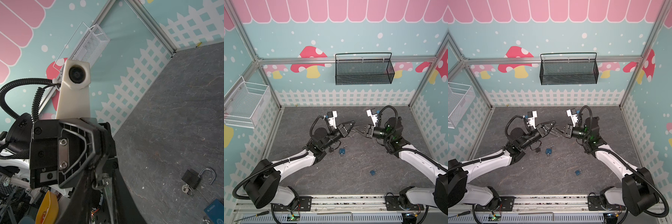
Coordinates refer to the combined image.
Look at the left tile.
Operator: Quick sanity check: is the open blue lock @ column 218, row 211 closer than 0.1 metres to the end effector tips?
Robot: No.
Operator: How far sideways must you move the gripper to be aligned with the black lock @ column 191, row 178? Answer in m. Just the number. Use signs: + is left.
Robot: -0.217
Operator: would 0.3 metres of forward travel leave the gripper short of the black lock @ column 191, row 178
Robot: No.
